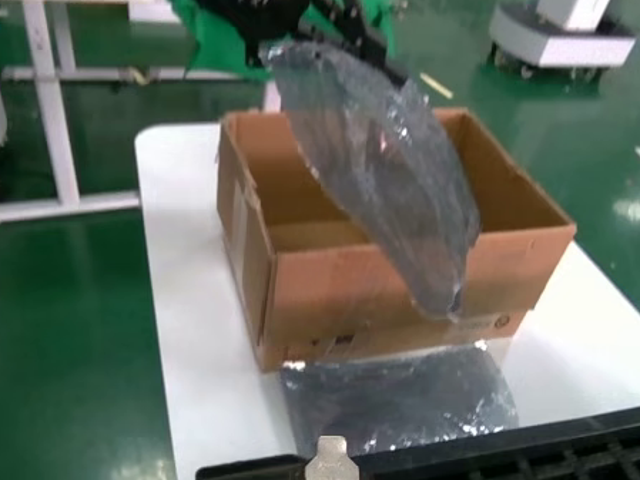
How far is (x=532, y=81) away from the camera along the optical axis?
3294 millimetres

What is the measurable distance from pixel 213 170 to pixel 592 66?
3129mm

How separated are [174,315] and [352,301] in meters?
0.214

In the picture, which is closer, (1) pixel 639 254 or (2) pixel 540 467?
(2) pixel 540 467

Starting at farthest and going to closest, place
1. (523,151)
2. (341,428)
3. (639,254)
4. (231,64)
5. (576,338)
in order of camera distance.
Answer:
(523,151)
(639,254)
(231,64)
(576,338)
(341,428)

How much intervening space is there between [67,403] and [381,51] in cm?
117.8

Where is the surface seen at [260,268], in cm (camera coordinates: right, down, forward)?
(-5.5, 2.7, 51.2)

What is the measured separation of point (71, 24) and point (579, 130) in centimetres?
264.5

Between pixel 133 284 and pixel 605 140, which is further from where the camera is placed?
pixel 605 140

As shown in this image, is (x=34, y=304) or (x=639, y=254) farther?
(x=639, y=254)

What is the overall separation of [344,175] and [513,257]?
327 mm

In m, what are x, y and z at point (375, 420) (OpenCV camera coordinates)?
(0.053, 0.175, 0.529)

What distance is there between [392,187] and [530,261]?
0.339 metres

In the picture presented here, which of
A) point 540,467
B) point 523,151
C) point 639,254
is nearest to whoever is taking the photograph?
point 540,467

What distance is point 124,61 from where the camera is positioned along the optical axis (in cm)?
266.3

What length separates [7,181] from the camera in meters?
1.859

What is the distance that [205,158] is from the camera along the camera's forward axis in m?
0.869

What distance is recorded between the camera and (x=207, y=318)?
0.622 m

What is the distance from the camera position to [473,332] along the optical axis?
63.4 cm

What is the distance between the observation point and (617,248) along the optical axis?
213.8 cm

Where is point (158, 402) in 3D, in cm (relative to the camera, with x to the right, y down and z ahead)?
(-39.0, 39.3, 131.4)

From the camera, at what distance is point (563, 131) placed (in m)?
2.844

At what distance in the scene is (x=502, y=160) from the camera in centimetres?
66.3
